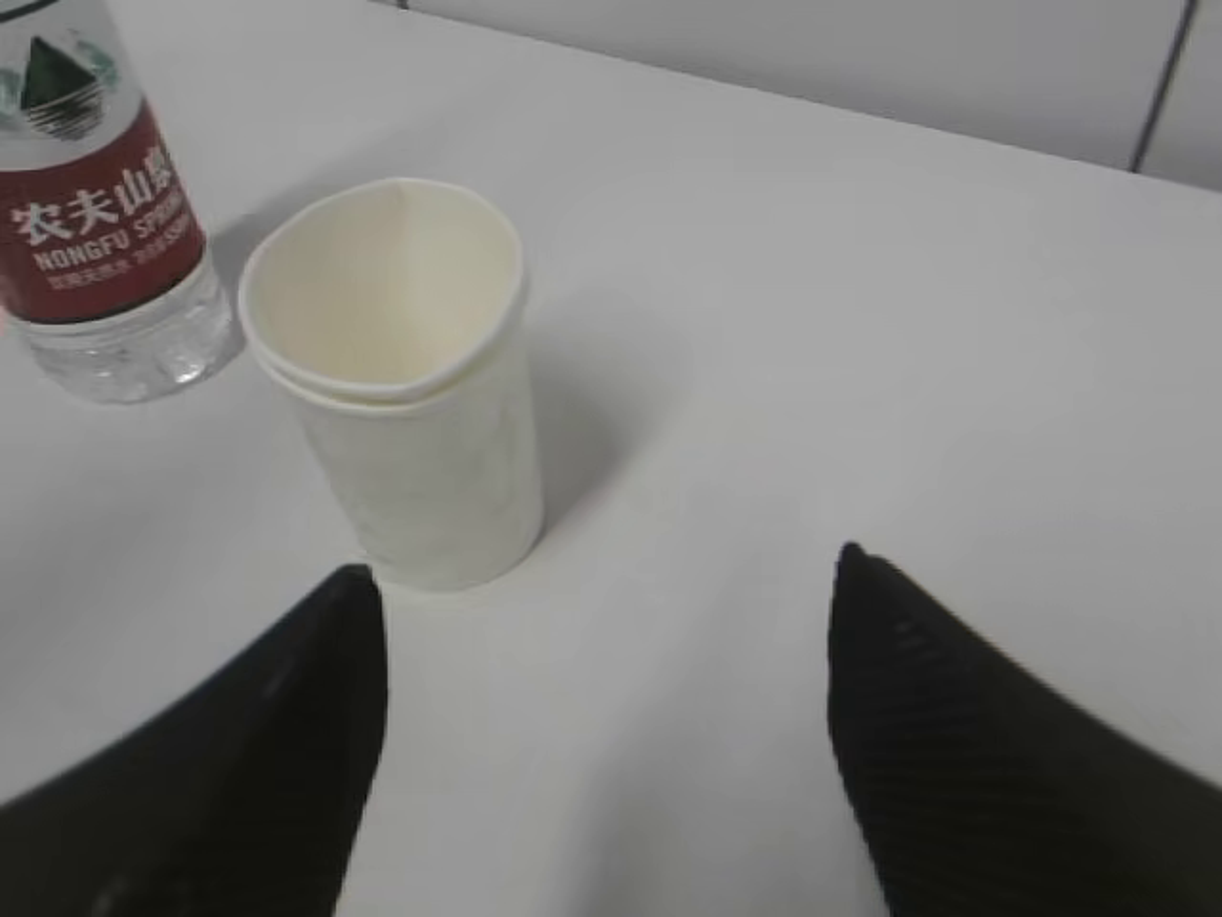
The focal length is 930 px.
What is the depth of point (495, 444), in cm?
22.0
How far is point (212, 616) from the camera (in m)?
0.26
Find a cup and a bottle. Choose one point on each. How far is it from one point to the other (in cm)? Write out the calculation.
Cup: pixel (384, 300), depth ≈ 24.5 cm
Bottle: pixel (111, 295), depth ≈ 29.0 cm
Gap in the image plane ≈ 9.5 cm
Depth gap = 29.0 − 24.5 = 4.5 cm
Distance = √(gap in the image plane² + depth gap²) = √(9.5² + 4.5²) = 10.5 cm
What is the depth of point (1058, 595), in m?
0.25
